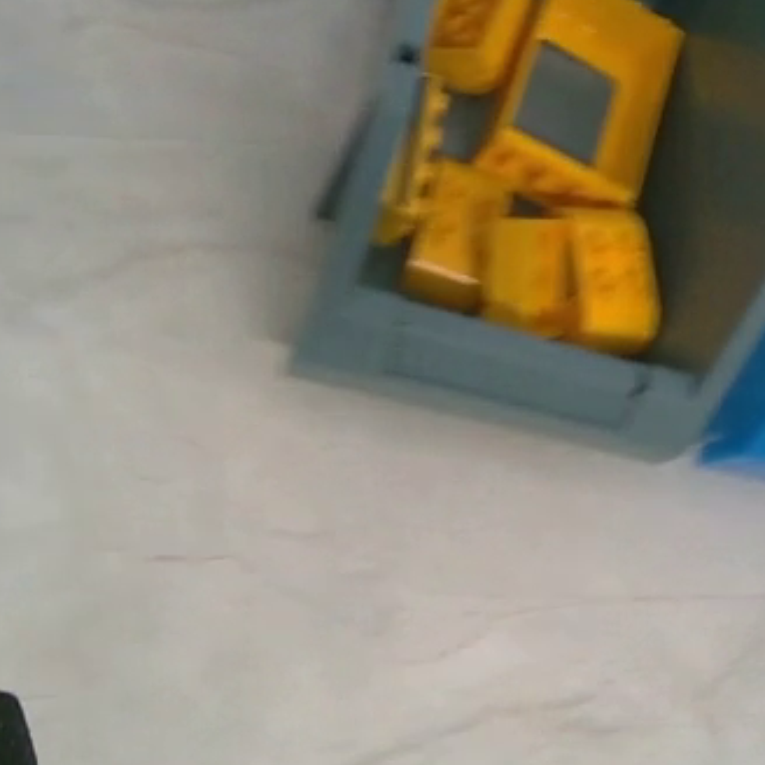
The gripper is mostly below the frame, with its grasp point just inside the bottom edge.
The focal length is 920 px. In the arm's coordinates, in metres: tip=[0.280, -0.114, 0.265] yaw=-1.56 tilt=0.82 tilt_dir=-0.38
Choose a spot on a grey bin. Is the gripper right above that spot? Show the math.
Grey bin: at (511, 362)
Spot straight below the gripper: (203, 686)
Gap right in the picture ≈ 0.089 m
Gap up in the picture ≈ 0.107 m
Picture right, in the arm's axes = (cos(yaw), sin(yaw)) = (cos(-1.56), sin(-1.56)) = (0.011, -1.000)
Picture up, in the arm's axes = (-sin(yaw), cos(yaw)) = (1.000, 0.011)
Move = gap right · picture right + gap up · picture up = 0.089 · (0.011, -1.000) + 0.107 · (1.000, 0.011) = (0.108, -0.088) m
New position = tip + move = (0.280, -0.114) + (0.108, -0.088) = (0.388, -0.202) m
Length of the move = √(0.108² + (-0.088)²) = 0.139 m
Lined up (within 0.02 m)? 0.139 ≥ 0.02, so no
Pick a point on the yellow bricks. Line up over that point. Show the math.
Yellow bricks: at (544, 155)
Spot straight below the gripper: (203, 686)
Gap right in the picture ≈ 0.114 m
Gap up in the picture ≈ 0.204 m
Picture right, in the arm's axes = (cos(yaw), sin(yaw)) = (cos(-1.56), sin(-1.56)) = (0.011, -1.000)
Picture up, in the arm's axes = (-sin(yaw), cos(yaw)) = (1.000, 0.011)
Move = gap right · picture right + gap up · picture up = 0.114 · (0.011, -1.000) + 0.204 · (1.000, 0.011) = (0.205, -0.112) m
New position = tip + move = (0.280, -0.114) + (0.205, -0.112) = (0.485, -0.226) m
Length of the move = √(0.205² + (-0.112)²) = 0.234 m
Already lined up (within 0.02 m)? 0.234 ≥ 0.02, so no
